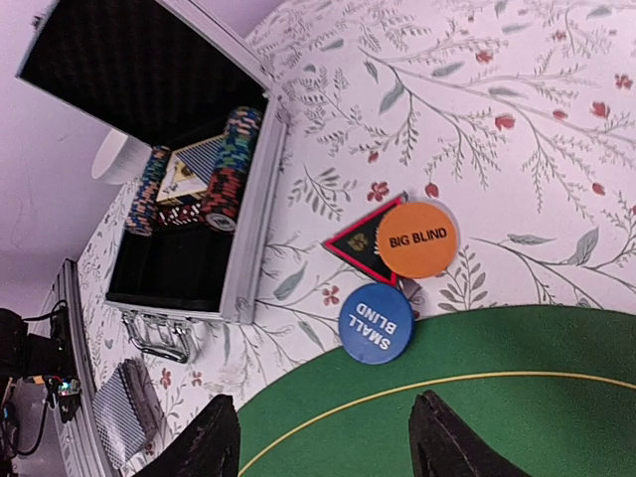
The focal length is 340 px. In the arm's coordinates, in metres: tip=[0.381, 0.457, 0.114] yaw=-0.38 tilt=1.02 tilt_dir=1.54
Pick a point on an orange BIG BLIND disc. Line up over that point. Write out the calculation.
Orange BIG BLIND disc: at (415, 233)
Spot straight below the gripper: (410, 401)
Gap right in the image ≈ 0.018 m
Gap up in the image ≈ 0.095 m
Image right, in the arm's axes = (cos(yaw), sin(yaw)) = (cos(-0.38), sin(-0.38)) = (0.929, -0.371)
Image up, in the arm's axes = (-sin(yaw), cos(yaw)) = (0.371, 0.929)
Move = gap right × image right + gap up × image up = 0.018 × (0.929, -0.371) + 0.095 × (0.371, 0.929) = (0.052, 0.082) m
New position = tip + move = (0.381, 0.457) + (0.052, 0.082) = (0.433, 0.539) m
Distance to move = √(0.052² + 0.082²) = 0.097 m
Lined up already (within 0.02 m)? 0.097 ≥ 0.02, so no
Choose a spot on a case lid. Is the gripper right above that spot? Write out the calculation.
Case lid: at (122, 60)
Spot straight below the gripper: (410, 401)
Gap right in the image ≈ -0.181 m
Gap up in the image ≈ 0.277 m
Image right, in the arm's axes = (cos(yaw), sin(yaw)) = (cos(-0.38), sin(-0.38)) = (0.929, -0.371)
Image up, in the arm's axes = (-sin(yaw), cos(yaw)) = (0.371, 0.929)
Move = gap right × image right + gap up × image up = -0.181 × (0.929, -0.371) + 0.277 × (0.371, 0.929) = (-0.065, 0.324) m
New position = tip + move = (0.381, 0.457) + (-0.065, 0.324) = (0.316, 0.781) m
Distance to move = √((-0.065)² + 0.324²) = 0.330 m
Lined up (within 0.02 m)? 0.330 ≥ 0.02, so no
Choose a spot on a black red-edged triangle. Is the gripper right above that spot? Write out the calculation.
Black red-edged triangle: at (354, 245)
Spot straight below the gripper: (410, 401)
Gap right in the image ≈ -0.023 m
Gap up in the image ≈ 0.098 m
Image right, in the arm's axes = (cos(yaw), sin(yaw)) = (cos(-0.38), sin(-0.38)) = (0.929, -0.371)
Image up, in the arm's axes = (-sin(yaw), cos(yaw)) = (0.371, 0.929)
Move = gap right × image right + gap up × image up = -0.023 × (0.929, -0.371) + 0.098 × (0.371, 0.929) = (0.015, 0.100) m
New position = tip + move = (0.381, 0.457) + (0.015, 0.100) = (0.396, 0.557) m
Distance to move = √(0.015² + 0.100²) = 0.101 m
Lined up (within 0.02 m)? 0.101 ≥ 0.02, so no
